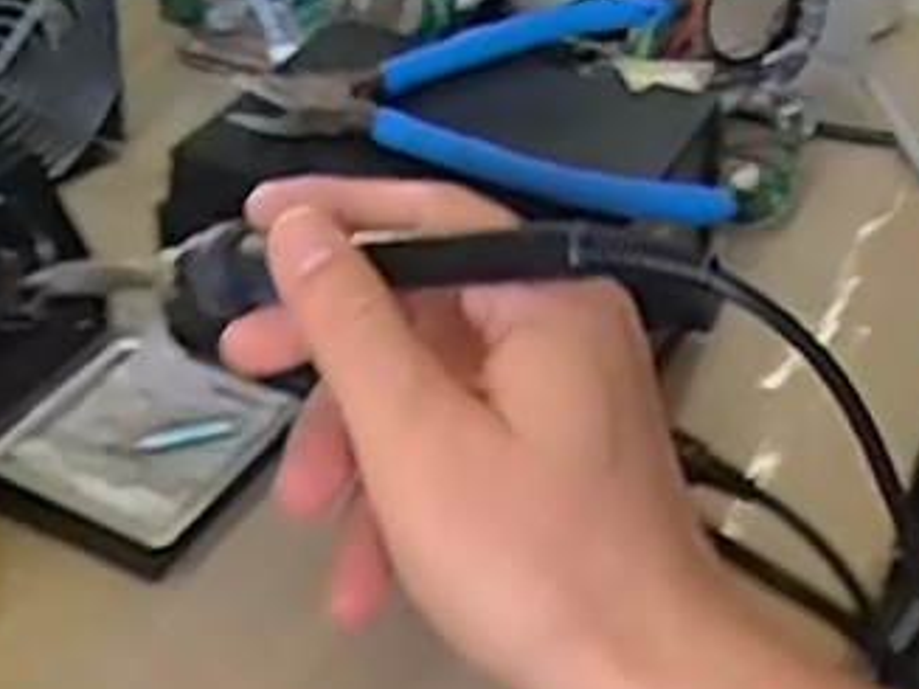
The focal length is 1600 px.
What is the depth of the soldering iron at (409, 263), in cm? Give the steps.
Opposite edges: (20, 289), (695, 255)
Real span parallel to the image plane ~ 16.3 cm
Span in pixels = sqrt((695 - 20)**2 + (289 - 255)**2) = 676 px
Depth = focal length * real span / span in pixels = 1600 * 16.3 / 676 = 38.6 cm
